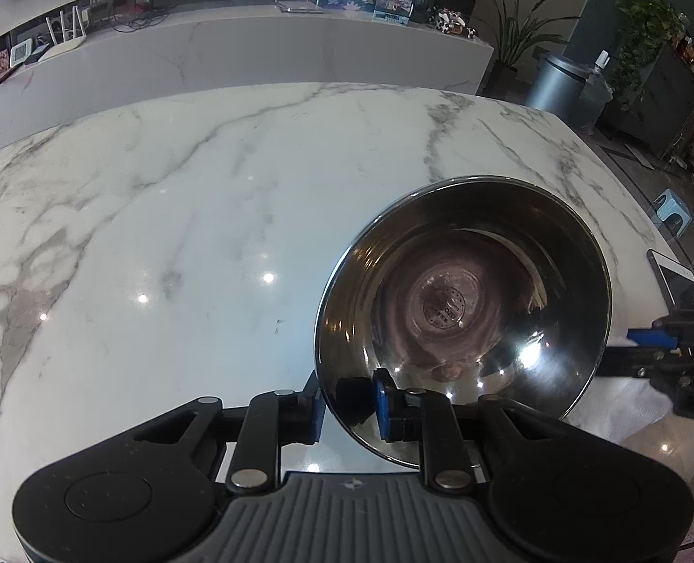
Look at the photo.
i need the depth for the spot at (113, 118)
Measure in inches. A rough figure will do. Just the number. 12
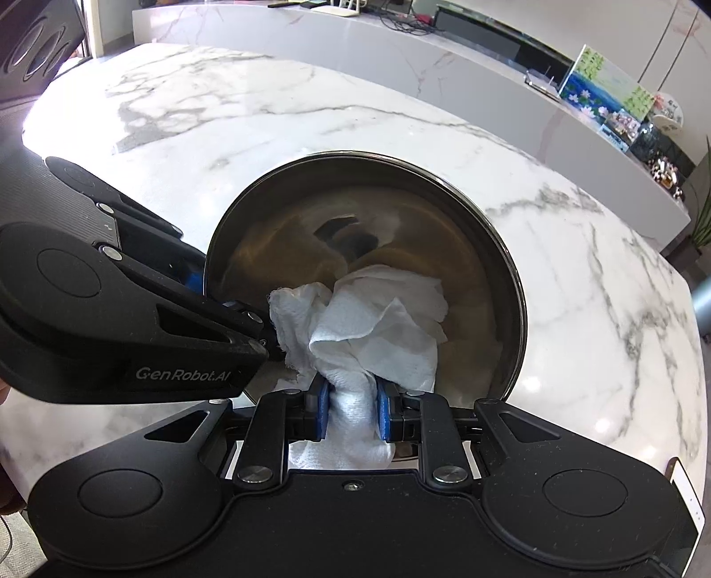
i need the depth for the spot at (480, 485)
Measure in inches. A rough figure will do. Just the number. 2
